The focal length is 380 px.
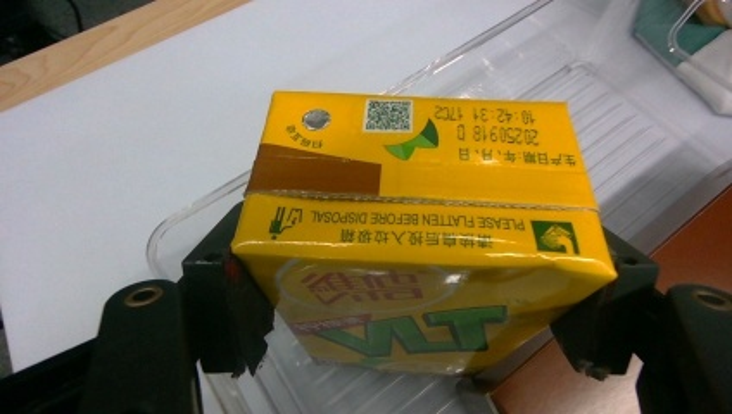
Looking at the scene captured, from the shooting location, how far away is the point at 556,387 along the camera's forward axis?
0.11 metres

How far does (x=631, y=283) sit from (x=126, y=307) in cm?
9.2

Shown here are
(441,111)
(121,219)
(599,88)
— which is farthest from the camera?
(599,88)

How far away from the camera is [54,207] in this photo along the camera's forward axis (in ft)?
0.71

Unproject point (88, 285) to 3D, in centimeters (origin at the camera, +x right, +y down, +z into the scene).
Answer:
(-14.7, 4.1, 19.7)

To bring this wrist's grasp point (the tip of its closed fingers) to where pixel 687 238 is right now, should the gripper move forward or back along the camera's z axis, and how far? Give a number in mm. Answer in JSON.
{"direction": "forward", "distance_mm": 19}

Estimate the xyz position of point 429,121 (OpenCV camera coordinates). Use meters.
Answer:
(0.014, -0.019, 0.081)

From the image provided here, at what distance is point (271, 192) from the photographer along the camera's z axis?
0.07 meters

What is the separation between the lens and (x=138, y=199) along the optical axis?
217 mm

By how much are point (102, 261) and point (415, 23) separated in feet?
0.81

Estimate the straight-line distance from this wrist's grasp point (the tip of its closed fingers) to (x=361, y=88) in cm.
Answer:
15.4

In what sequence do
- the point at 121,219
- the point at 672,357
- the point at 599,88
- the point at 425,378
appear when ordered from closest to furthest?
the point at 672,357 < the point at 425,378 < the point at 121,219 < the point at 599,88

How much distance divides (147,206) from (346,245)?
7.54 inches

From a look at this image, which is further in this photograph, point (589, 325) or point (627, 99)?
point (627, 99)

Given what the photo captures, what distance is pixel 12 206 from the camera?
219 millimetres

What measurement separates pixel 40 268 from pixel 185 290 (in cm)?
19.5

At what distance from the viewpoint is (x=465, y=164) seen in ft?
0.25

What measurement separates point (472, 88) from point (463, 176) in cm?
18.5

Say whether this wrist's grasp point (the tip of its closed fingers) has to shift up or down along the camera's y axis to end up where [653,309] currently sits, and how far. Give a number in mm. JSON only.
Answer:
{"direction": "down", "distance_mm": 18}

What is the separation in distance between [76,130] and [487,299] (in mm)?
275

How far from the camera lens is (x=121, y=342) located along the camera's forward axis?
0.06 metres

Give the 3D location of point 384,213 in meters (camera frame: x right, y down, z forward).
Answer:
(0.003, 0.001, 0.071)

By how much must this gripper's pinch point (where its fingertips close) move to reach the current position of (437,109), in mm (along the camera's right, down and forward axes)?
(6, -23, -29)

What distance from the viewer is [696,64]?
22.2 cm

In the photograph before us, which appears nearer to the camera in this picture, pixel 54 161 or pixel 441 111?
pixel 441 111

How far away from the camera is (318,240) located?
6.9 cm
